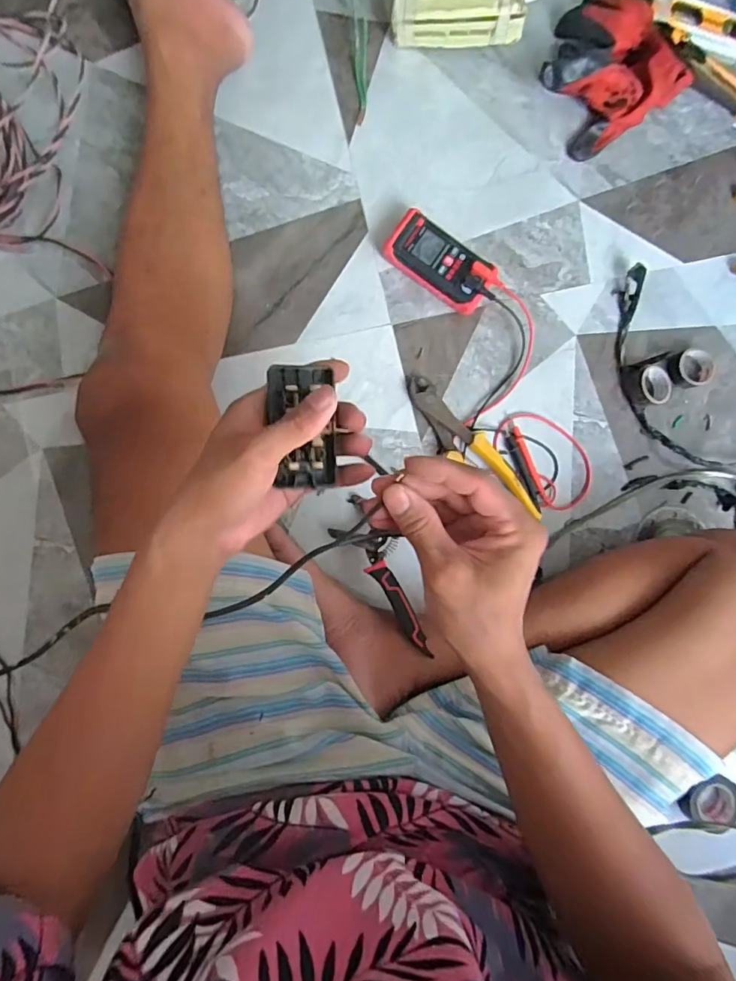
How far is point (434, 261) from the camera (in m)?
0.528
